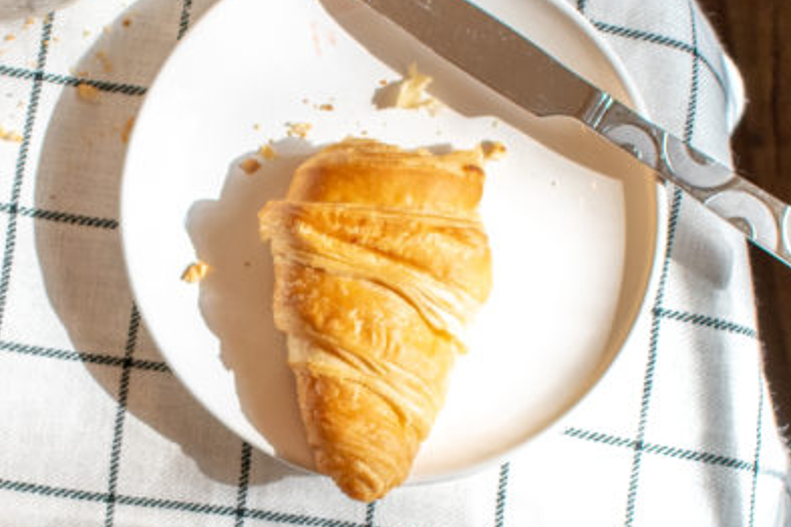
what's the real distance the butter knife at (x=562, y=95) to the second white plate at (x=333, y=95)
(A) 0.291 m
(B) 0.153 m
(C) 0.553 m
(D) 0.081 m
(D) 0.081 m
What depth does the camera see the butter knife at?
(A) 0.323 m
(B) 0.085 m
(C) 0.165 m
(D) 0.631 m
(D) 0.631 m
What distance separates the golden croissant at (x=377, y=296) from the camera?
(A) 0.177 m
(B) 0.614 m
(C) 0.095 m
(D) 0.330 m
(B) 0.614 m
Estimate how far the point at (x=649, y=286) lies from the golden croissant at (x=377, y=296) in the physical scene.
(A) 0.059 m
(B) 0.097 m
(B) 0.097 m
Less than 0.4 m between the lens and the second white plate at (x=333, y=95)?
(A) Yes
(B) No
(B) No
